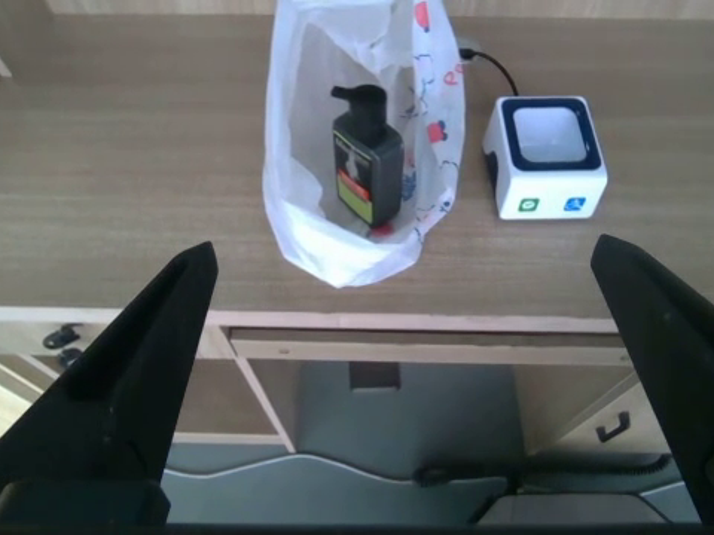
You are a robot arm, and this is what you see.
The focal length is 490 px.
(1) Where in the image can you see the scanner?
Solution: x=548, y=156
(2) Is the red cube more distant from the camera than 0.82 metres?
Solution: I don't see a red cube.
